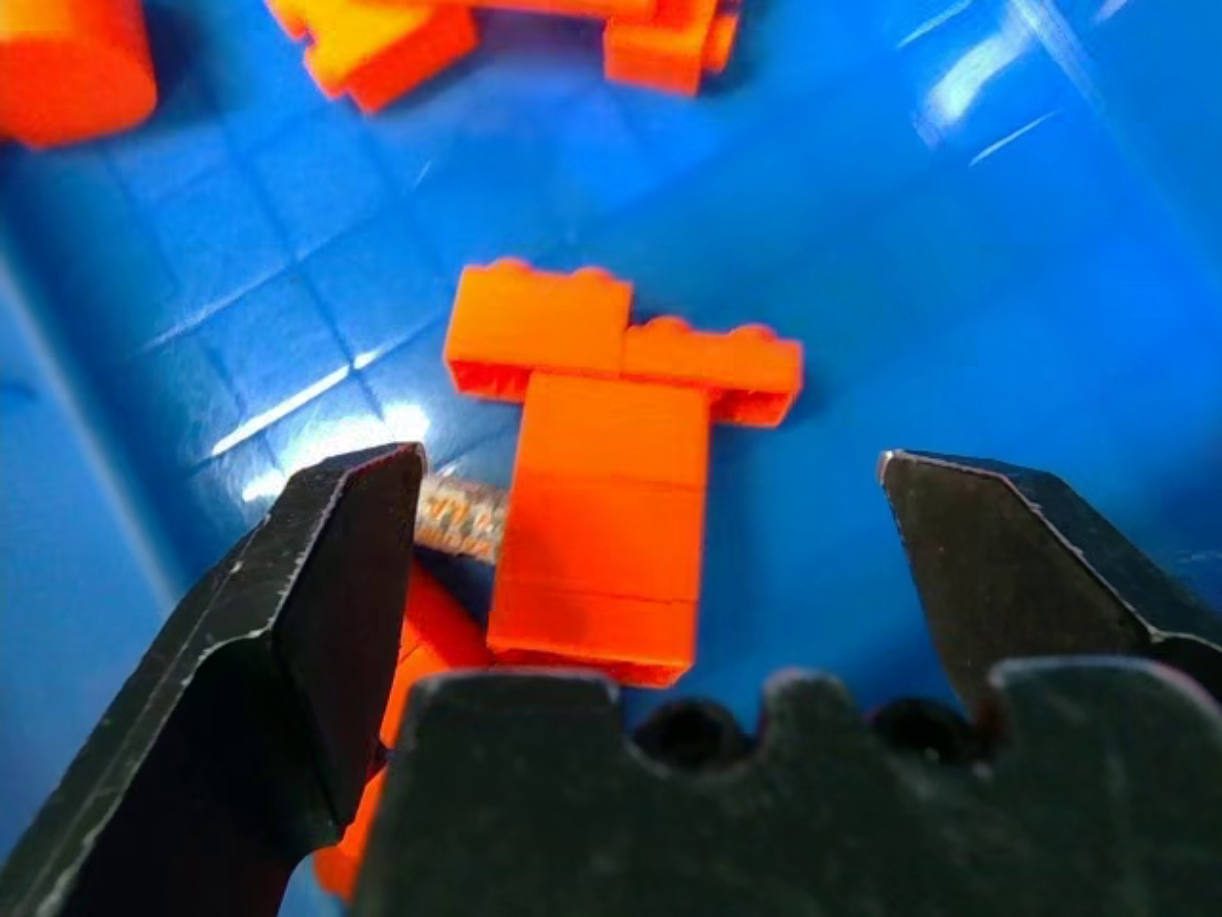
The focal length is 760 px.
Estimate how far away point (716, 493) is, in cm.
12.7
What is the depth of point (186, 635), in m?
0.061
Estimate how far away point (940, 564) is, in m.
0.090
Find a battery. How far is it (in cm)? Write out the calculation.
Pixel: (461, 512)
Endpoints: (452, 552), (468, 481)
Size in the image = √((468 - 452)² + (552 - 481)²) = 73 px
Real size ≈ 1.2 cm
Distance = focal length · real size / size in the image = 760 · 1.2 / 73 = 12.5 cm
